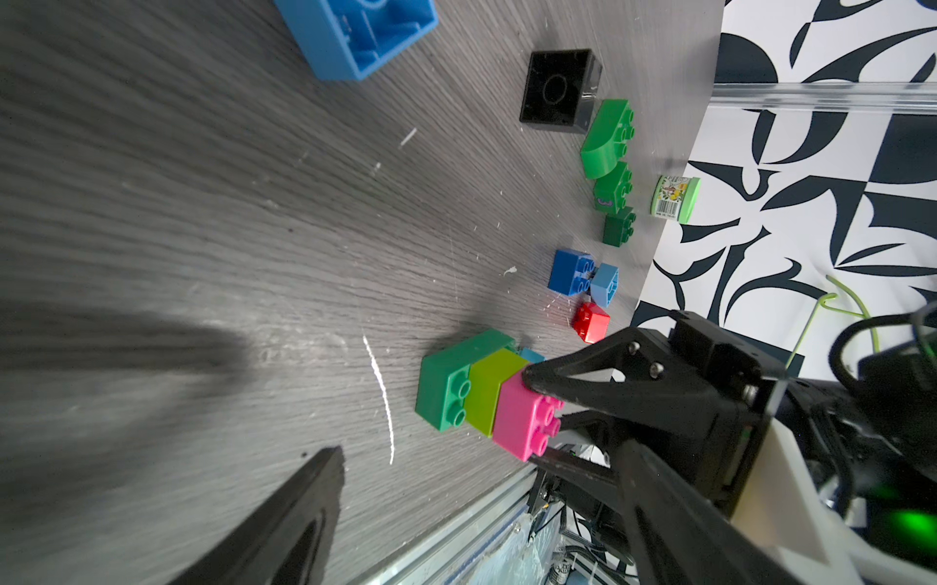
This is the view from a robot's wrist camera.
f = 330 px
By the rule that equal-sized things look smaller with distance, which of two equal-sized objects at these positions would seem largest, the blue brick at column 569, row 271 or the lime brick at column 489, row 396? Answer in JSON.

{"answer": "the lime brick"}

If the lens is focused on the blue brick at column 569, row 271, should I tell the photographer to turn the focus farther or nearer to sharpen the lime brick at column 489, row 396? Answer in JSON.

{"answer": "nearer"}

